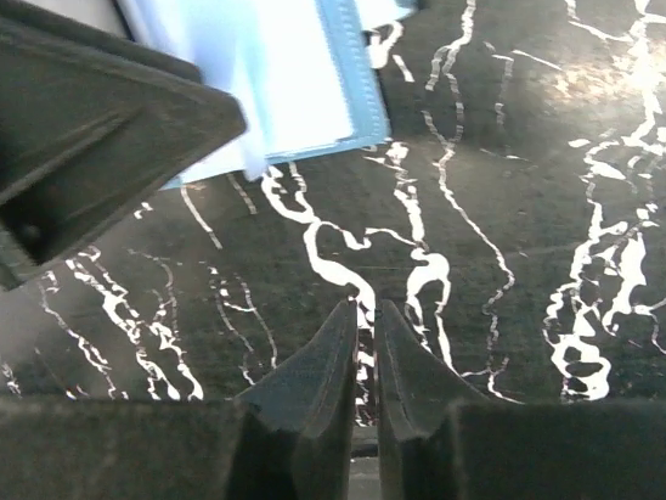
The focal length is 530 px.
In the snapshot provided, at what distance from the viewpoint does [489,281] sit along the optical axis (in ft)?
0.789

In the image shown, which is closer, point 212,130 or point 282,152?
point 212,130

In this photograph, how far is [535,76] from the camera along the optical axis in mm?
191

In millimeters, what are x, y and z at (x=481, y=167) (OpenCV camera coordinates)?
(62, -34, 214)

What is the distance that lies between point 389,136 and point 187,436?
0.630ft

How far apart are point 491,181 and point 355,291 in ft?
0.284

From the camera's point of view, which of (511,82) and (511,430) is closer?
(511,430)

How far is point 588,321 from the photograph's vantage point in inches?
9.38

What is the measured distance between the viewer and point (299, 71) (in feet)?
0.661

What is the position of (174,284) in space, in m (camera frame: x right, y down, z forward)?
(-0.085, 0.018, 0.290)

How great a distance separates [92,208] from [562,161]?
0.556 ft

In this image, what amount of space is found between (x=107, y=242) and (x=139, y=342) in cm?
6.8

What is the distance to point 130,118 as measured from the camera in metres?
0.154

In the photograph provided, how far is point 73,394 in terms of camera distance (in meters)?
0.364

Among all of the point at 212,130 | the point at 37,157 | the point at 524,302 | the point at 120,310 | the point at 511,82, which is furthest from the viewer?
the point at 120,310

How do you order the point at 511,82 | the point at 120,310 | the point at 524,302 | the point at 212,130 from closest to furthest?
the point at 212,130, the point at 511,82, the point at 524,302, the point at 120,310

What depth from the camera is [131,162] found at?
0.160m

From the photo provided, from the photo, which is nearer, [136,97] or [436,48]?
[136,97]

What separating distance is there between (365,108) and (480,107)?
0.148ft

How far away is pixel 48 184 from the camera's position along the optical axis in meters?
0.150

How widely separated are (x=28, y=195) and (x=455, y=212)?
157 millimetres

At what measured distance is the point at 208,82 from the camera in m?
0.218

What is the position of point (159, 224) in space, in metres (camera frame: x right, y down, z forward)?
(-0.087, -0.013, 0.271)
